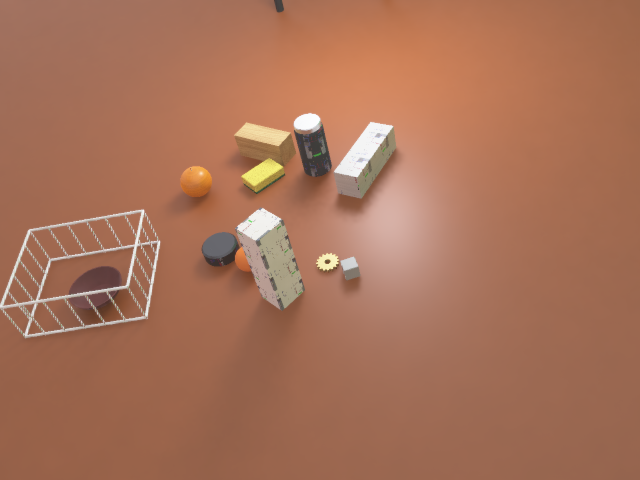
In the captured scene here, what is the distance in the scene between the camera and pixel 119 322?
1464mm

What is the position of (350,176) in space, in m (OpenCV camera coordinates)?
(0.072, -0.150, 1.566)

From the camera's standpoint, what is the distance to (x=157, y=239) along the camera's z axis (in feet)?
5.314

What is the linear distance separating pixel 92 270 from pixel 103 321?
0.156 m

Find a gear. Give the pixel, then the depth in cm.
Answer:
[329, 266], 145.9 cm

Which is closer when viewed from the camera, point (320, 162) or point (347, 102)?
point (320, 162)

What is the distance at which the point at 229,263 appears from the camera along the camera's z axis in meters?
1.529

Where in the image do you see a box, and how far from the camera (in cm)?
(365, 160), 159.4 cm

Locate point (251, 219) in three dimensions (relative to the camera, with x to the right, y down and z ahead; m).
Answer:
(-0.135, -0.040, 1.302)

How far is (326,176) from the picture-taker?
168.8 centimetres

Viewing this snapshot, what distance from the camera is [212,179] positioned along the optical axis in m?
1.768

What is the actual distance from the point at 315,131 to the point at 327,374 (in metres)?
0.614

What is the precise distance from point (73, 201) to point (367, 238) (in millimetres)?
848

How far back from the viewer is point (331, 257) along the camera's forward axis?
4.845 feet

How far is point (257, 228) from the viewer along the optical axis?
1281 mm

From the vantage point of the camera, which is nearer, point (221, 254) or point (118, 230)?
point (221, 254)

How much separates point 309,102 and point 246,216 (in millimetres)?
479

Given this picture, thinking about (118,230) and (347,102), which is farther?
(347,102)

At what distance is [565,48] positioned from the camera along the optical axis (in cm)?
188.5
